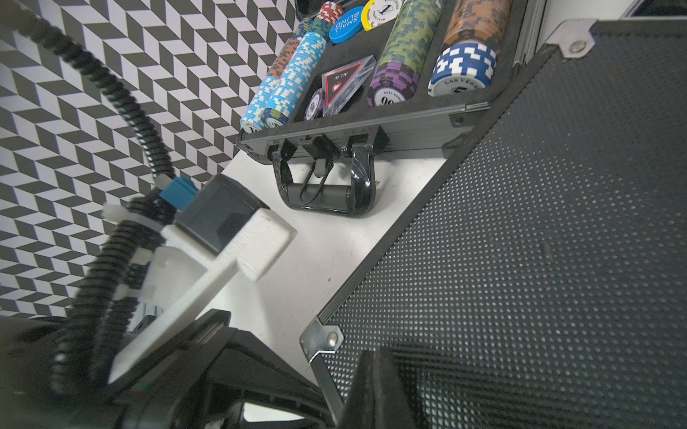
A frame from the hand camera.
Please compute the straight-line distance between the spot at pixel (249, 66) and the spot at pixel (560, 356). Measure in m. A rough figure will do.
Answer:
Approximately 0.61 m
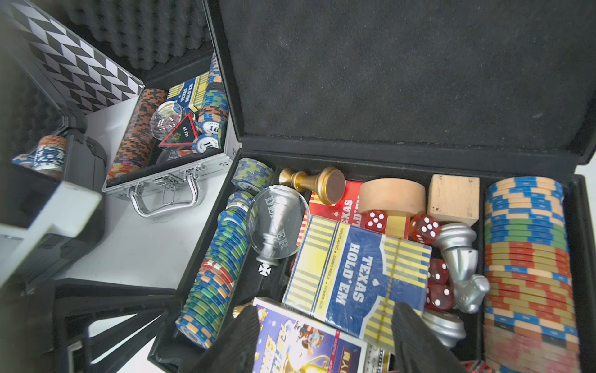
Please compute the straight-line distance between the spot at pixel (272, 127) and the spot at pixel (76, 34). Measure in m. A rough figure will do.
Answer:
Approximately 0.33 m
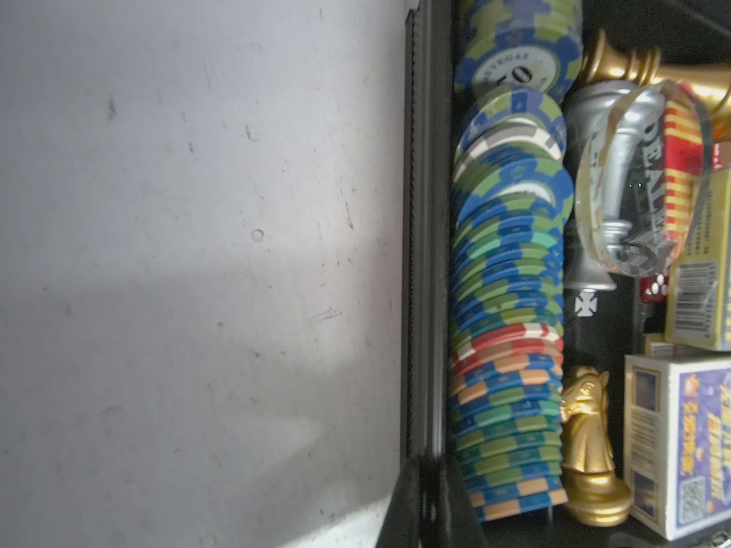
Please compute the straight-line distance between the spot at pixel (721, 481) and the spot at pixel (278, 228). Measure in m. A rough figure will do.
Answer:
Approximately 0.19 m
